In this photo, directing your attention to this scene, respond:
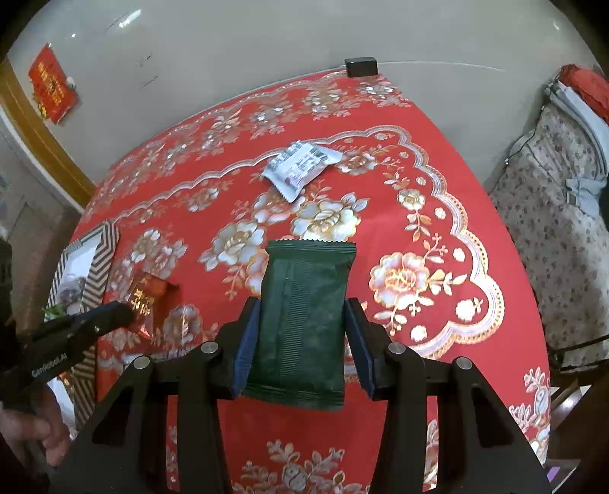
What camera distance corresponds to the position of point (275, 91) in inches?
16.95

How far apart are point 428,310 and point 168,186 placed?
1.286ft

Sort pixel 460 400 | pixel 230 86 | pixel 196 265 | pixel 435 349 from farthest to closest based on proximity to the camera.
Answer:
pixel 230 86, pixel 196 265, pixel 435 349, pixel 460 400

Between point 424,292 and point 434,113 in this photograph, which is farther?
point 434,113

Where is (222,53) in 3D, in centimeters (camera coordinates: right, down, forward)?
(-18.7, -46.2, 38.8)

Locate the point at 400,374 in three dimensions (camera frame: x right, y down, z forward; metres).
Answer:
(0.031, 0.040, 0.061)

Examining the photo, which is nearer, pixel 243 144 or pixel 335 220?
pixel 335 220

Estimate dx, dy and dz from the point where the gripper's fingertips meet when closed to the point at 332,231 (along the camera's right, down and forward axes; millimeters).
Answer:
(27, -52, 80)

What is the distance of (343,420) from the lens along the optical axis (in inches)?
5.08

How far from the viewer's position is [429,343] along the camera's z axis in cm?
14.0

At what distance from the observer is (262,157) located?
297mm

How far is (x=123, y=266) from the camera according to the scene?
0.878ft

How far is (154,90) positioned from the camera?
420 millimetres

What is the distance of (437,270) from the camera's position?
0.165 m

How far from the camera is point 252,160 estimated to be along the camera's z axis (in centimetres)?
29.9

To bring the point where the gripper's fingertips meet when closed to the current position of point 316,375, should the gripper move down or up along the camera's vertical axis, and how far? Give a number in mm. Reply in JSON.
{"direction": "down", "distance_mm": 24}

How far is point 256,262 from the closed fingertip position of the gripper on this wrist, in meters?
0.097

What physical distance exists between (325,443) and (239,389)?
0.367 ft

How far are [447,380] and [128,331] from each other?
0.299 m

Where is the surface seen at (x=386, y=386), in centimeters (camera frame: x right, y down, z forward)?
(2.6, 4.3, 6.1)

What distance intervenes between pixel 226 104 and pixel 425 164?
18.77 inches

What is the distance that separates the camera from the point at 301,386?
0.098m

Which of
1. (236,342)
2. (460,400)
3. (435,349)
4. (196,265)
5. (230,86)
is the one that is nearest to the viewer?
(460,400)

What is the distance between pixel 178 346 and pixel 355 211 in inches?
8.35

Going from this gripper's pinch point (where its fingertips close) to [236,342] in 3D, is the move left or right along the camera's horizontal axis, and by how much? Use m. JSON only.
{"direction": "left", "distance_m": 0.025}

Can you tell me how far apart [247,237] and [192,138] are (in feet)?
1.073

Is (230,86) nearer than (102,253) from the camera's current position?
No
